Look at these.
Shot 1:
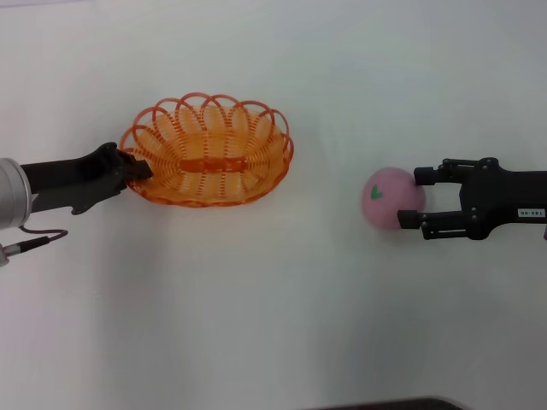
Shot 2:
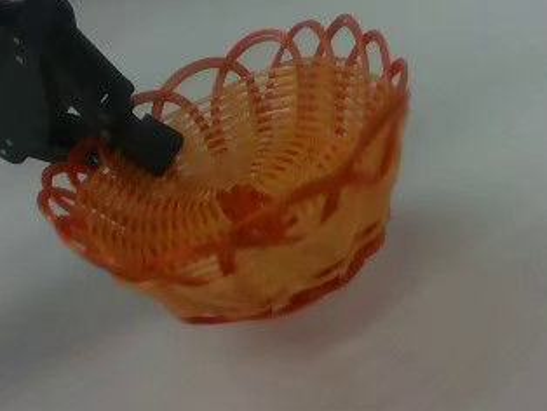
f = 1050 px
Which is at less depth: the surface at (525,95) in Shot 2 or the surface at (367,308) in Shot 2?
the surface at (367,308) in Shot 2
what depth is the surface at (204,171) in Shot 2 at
approximately 0.410 metres
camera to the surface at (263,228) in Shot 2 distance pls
approximately 0.325 metres
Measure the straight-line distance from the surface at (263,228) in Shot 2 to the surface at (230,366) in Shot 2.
approximately 0.068 metres
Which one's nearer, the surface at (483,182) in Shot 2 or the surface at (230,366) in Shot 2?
the surface at (230,366) in Shot 2
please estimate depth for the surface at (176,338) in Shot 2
approximately 0.395 metres
